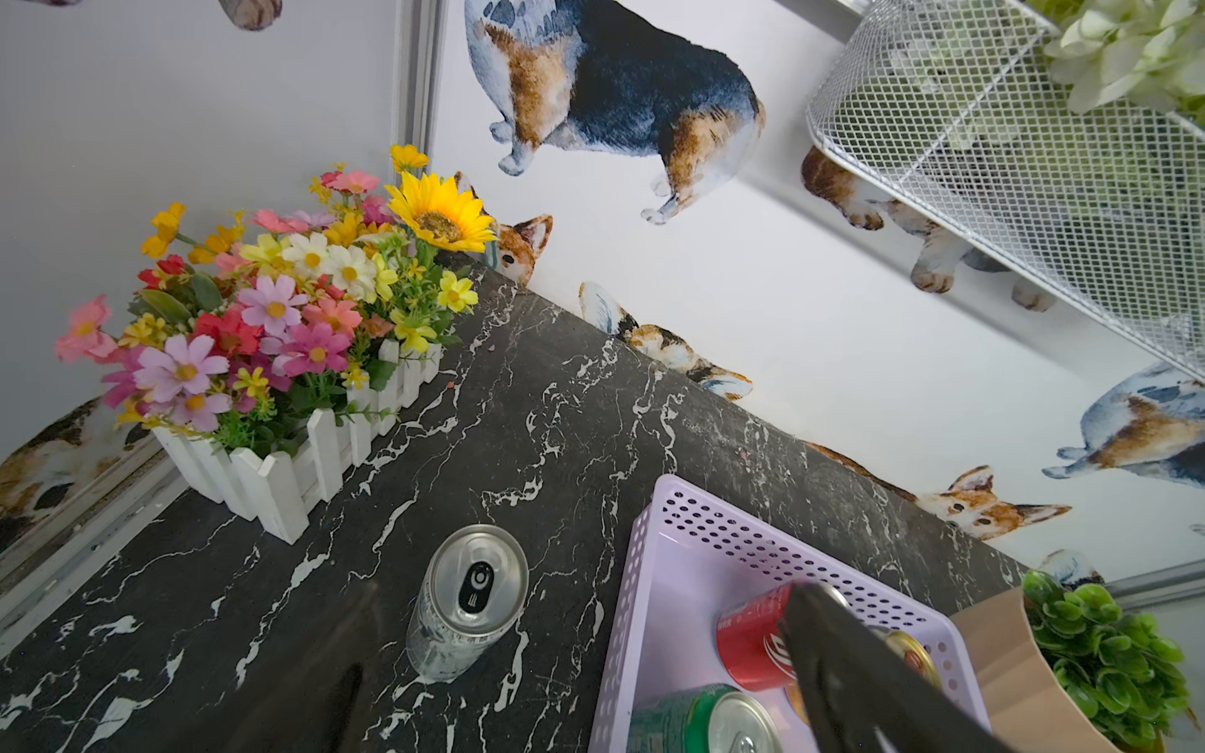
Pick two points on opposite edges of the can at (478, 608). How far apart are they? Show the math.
Real size ≈ 5.2 cm
Edges: (419, 589), (515, 621)
Size in the image = √((515 − 419)² + (621 − 589)²) = 101 px
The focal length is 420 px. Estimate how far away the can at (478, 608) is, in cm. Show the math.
Depth = focal length × real size / size in the image = 420 × 5.2 / 101 = 21.6 cm
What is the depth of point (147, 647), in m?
0.27
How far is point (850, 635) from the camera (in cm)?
7.7
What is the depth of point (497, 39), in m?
0.46
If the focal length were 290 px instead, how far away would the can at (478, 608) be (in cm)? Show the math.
Depth = focal length × real size / size in the image = 290 × 5.2 / 101 = 14.9 cm
